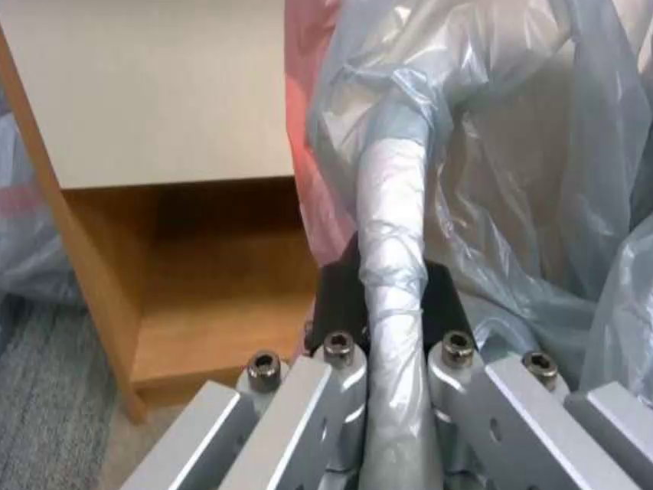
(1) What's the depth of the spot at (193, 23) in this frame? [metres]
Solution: Close to 0.262 m.
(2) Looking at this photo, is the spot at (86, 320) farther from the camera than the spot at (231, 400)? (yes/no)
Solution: yes
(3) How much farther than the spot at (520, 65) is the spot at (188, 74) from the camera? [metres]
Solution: Around 0.147 m, I think.
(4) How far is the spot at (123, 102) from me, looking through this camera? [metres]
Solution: Depth: 0.284 m.
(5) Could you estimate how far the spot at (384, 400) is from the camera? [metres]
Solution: About 0.096 m from the camera.
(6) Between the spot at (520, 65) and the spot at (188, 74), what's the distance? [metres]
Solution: Looks like 0.231 m.
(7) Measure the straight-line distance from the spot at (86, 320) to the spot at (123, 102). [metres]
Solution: About 0.397 m, straight-line.
